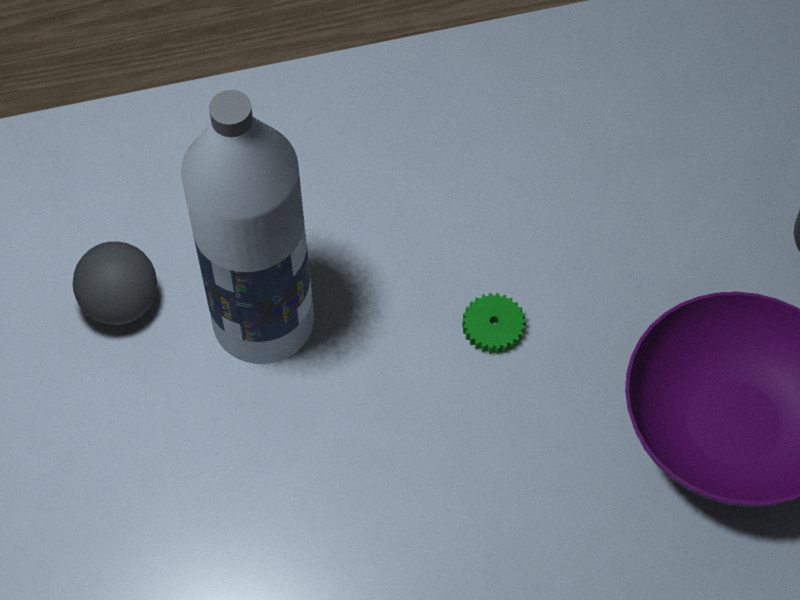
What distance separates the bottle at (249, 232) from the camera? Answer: Around 1.28 m
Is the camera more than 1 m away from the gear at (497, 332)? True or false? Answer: True
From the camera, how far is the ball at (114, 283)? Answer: Around 1.43 m
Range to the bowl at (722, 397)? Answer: Around 1.44 m
